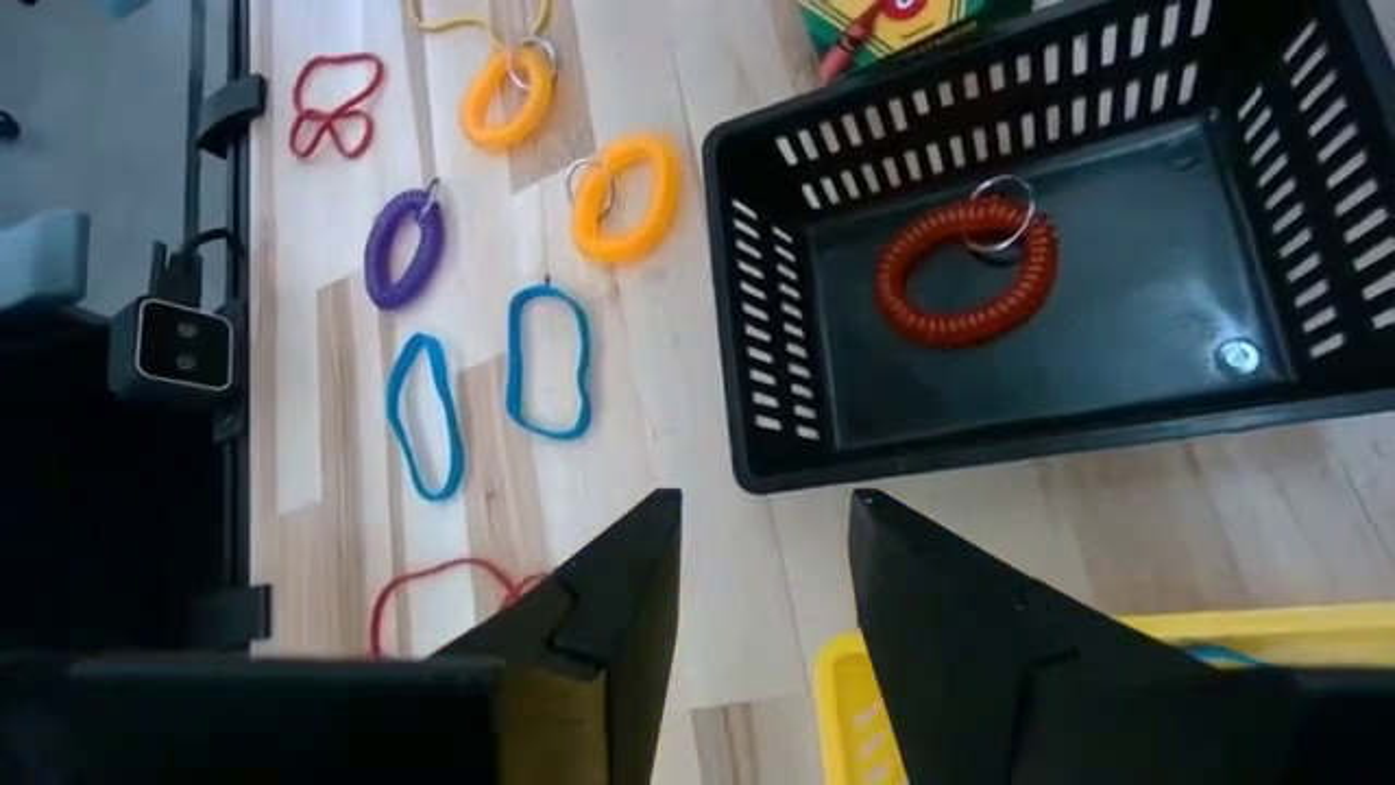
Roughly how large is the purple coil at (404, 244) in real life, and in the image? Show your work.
Physical size ≈ 5.6 cm
Opposite edges: (404, 192), (404, 304)
Apparent size = 304 - 192 = 112 px
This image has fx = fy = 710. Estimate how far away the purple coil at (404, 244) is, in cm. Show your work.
Depth = focal length · physical size / apparent size = 710 · 5.6 / 112 = 35.5 cm
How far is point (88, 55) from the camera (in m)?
2.52
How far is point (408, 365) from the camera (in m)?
0.33
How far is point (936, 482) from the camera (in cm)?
22.0
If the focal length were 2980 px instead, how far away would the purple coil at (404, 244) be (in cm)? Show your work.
Depth = focal length · physical size / apparent size = 2980 · 5.6 / 112 = 149.0 cm
